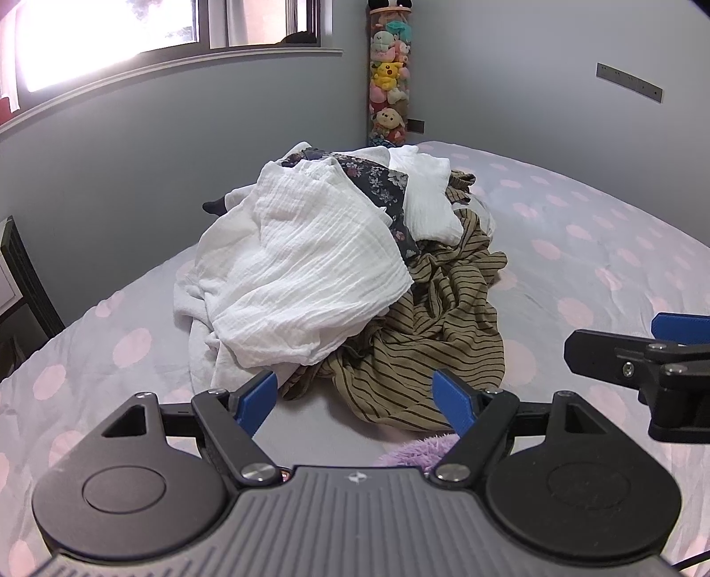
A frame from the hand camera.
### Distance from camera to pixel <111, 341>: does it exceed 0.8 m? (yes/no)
No.

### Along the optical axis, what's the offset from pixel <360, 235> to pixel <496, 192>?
Roughly 0.47 m.

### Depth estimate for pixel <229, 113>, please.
Roughly 1.30 m.

